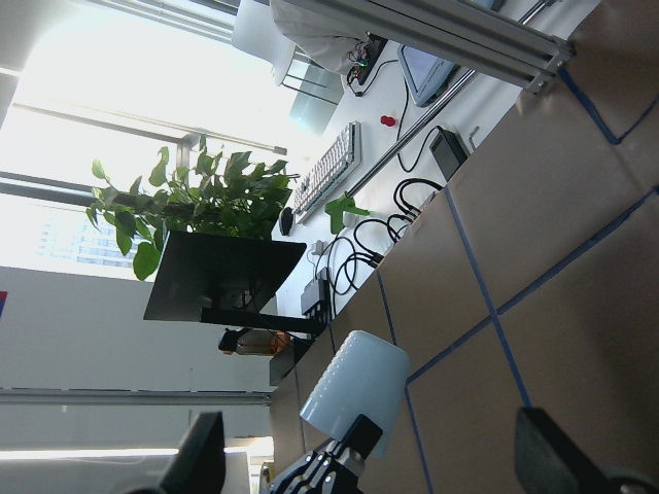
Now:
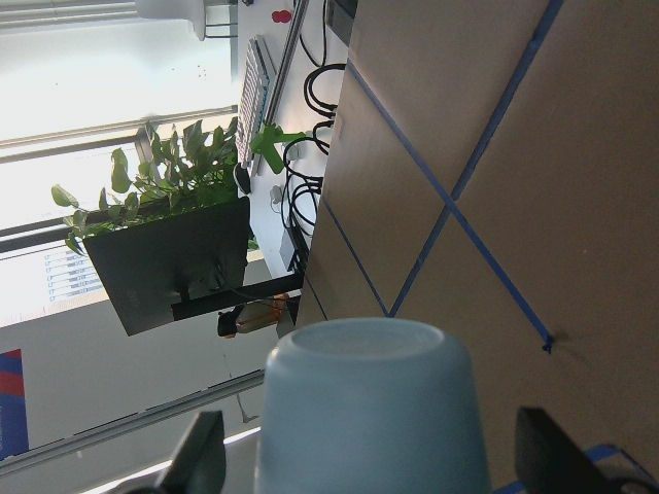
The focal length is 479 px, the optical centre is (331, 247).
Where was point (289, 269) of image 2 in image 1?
[305, 313]
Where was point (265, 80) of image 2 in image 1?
[350, 158]
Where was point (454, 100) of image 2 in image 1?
[523, 250]
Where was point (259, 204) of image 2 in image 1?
hidden
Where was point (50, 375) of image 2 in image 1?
[26, 326]
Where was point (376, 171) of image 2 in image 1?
[438, 270]
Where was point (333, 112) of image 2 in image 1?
[411, 212]
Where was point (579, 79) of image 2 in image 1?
[613, 275]
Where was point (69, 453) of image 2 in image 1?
[56, 403]
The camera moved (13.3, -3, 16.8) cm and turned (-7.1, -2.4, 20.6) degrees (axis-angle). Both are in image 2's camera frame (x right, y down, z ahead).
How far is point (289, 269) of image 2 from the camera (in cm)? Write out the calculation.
Same point in image 1: (305, 313)
Lens distortion: small
With the camera's turn undone = (305, 313) rotated by (7.1, 2.4, -20.6) degrees = (339, 256)
Parallax in x = 339 − 289 = 50 px
Pixels from centre = 339 − 331 = 8 px
Depth = (focal length × move right − pixels from centre × move ahead) / parallax = (479 × 13.3 − 8 × 16.8) / 50 = (6370.7 − 134.4) / 50 = 6236.3 / 50 = 124.7 cm
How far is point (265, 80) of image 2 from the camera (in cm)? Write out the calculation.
Same point in image 1: (350, 158)
Lens distortion: small
With the camera's turn undone = (350, 158) rotated by (7.1, 2.4, -20.6) degrees = (326, 91)
Parallax in x = 326 − 265 = 61 px
Pixels from centre = 326 − 331 = -5 px
Depth = (focal length × move right − pixels from centre × move ahead) / parallax = (479 × 13.3 − (-5) × 16.8) / 61 = (6370.7 − (-84)) / 61 = 6454.7 / 61 = 105.8 cm
